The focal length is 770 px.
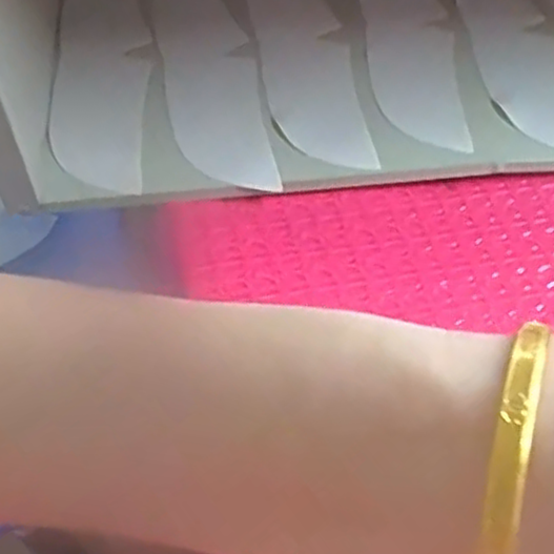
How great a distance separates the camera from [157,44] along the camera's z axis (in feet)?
1.802

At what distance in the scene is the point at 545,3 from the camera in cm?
58.2

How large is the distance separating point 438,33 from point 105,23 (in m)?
0.246

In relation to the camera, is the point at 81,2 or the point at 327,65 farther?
the point at 81,2

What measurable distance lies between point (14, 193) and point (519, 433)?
1.246ft

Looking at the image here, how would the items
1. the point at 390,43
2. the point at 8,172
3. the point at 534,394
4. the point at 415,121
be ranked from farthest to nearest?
the point at 390,43
the point at 415,121
the point at 8,172
the point at 534,394

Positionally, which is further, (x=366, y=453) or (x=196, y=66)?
(x=196, y=66)

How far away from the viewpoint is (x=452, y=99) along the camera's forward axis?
0.505 m

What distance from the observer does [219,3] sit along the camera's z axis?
573 millimetres

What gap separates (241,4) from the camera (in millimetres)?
576

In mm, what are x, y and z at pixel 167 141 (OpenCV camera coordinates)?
(-69, -86, 484)

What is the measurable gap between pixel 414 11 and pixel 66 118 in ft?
0.875

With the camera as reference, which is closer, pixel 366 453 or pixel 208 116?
pixel 366 453

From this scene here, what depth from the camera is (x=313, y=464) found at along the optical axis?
0.422ft

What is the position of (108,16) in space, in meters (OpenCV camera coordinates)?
(-0.126, -0.195, 0.569)

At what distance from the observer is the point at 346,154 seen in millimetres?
478

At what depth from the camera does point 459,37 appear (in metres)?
0.549

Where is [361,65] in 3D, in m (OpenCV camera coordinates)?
(0.059, -0.148, 0.530)

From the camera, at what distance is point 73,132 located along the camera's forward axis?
0.500 meters

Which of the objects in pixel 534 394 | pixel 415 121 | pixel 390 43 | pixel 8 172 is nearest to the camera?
pixel 534 394

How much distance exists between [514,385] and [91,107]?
447 millimetres

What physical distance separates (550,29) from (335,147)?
0.213m
